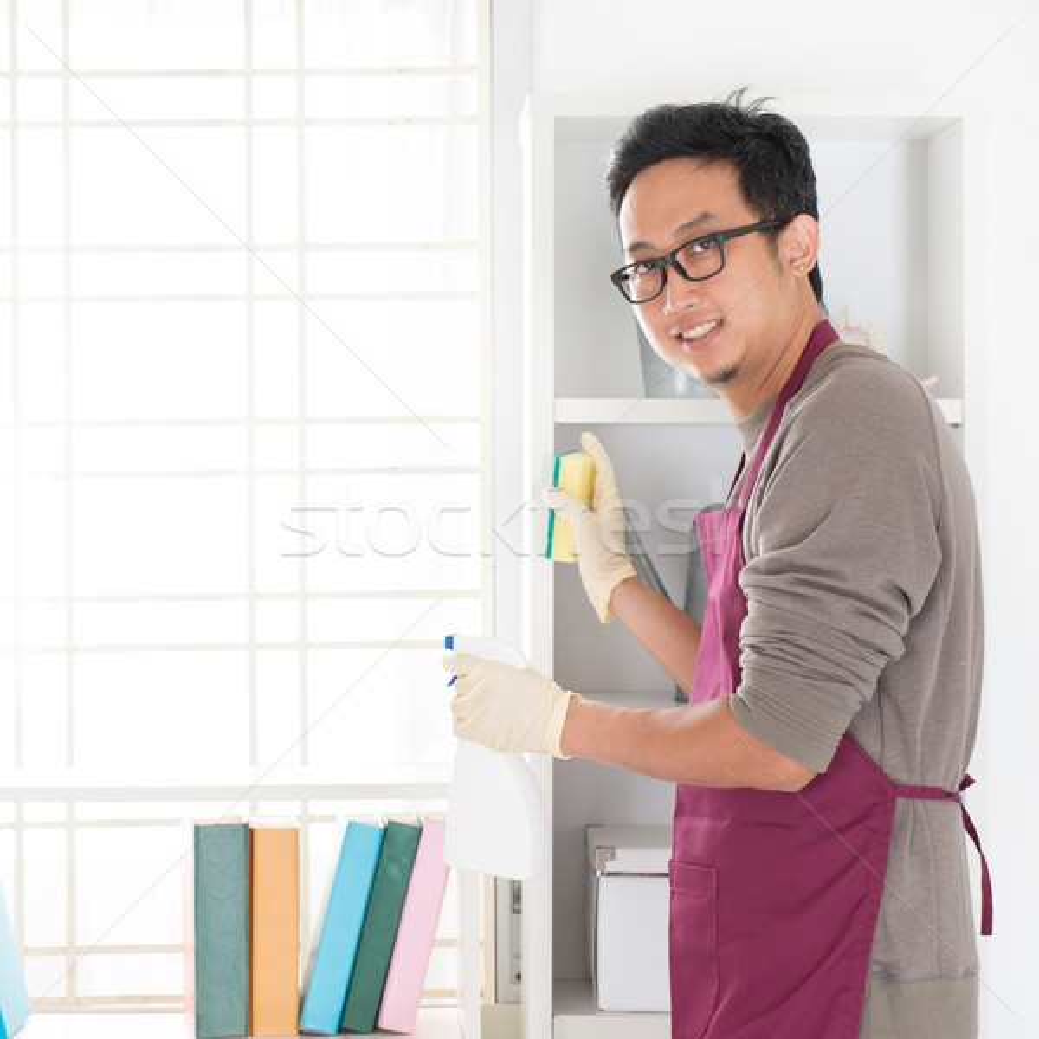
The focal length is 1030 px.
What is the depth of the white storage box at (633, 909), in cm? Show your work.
Opposite edges: (627, 825), (627, 1012)
Actual span ≈ 25.8 cm
Span in the image = 1012 - 825 = 187 px
Depth = focal length × actual span / span in the image = 1030 × 25.8 / 187 = 142.1 cm
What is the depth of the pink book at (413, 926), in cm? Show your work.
Opposite edges: (441, 820), (394, 1033)
Actual span ≈ 29.7 cm
Span in the image = √((441 - 394)² + (1033 - 820)²) = 218 px
Depth = focal length × actual span / span in the image = 1030 × 29.7 / 218 = 140.3 cm
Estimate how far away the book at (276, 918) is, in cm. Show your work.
Opposite edges: (274, 825), (274, 1036)
Actual span ≈ 28.4 cm
Span in the image = 1036 - 825 = 211 px
Depth = focal length × actual span / span in the image = 1030 × 28.4 / 211 = 138.6 cm
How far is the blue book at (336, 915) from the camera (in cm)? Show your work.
Opposite edges: (364, 823), (315, 1035)
Actual span ≈ 29.4 cm
Span in the image = √((364 - 315)² + (1035 - 823)²) = 218 px
Depth = focal length × actual span / span in the image = 1030 × 29.4 / 218 = 138.9 cm
